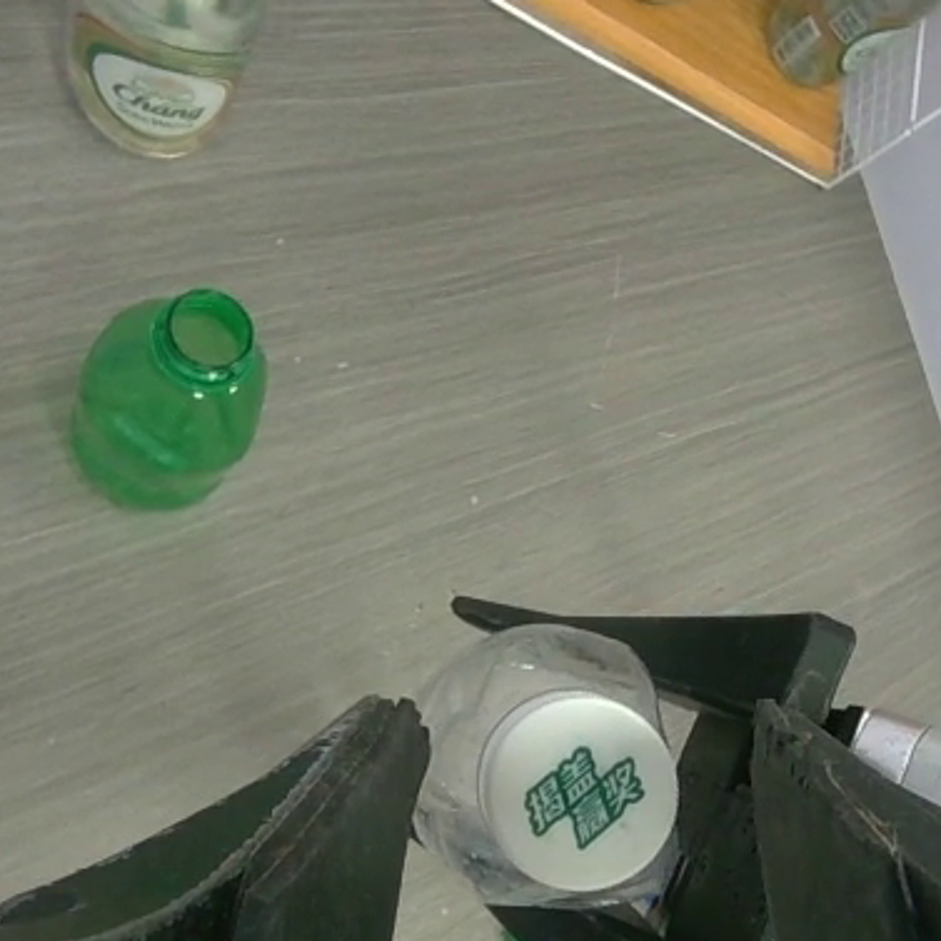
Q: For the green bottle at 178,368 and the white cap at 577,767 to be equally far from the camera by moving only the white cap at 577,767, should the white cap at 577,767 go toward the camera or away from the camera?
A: Away from the camera.
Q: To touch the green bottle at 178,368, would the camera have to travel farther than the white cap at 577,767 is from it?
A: Yes.
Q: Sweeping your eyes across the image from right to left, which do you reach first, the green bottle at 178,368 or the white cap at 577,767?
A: The white cap.
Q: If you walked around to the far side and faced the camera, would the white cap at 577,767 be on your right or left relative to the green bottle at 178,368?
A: Left.
